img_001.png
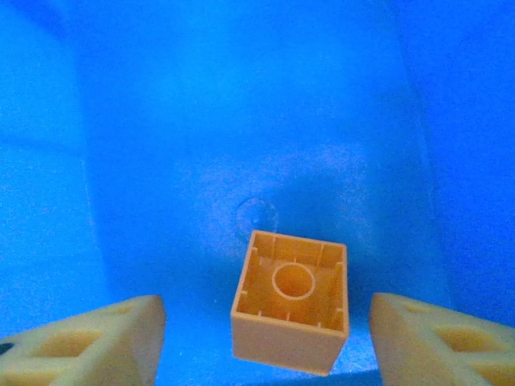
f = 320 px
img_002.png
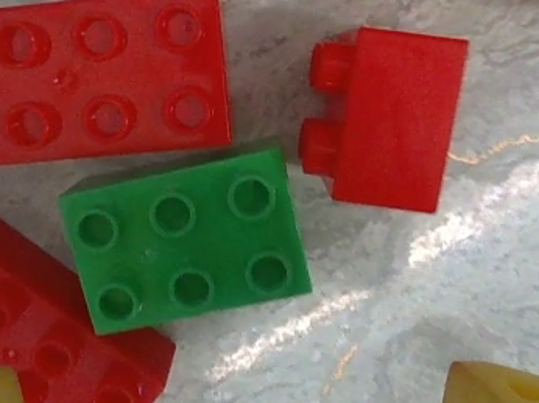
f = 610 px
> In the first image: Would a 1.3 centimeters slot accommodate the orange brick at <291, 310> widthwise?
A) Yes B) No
B) No
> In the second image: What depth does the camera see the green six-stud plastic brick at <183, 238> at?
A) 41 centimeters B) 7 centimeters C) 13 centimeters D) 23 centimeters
C) 13 centimeters
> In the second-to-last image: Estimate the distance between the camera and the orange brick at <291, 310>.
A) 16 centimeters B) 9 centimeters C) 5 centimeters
B) 9 centimeters
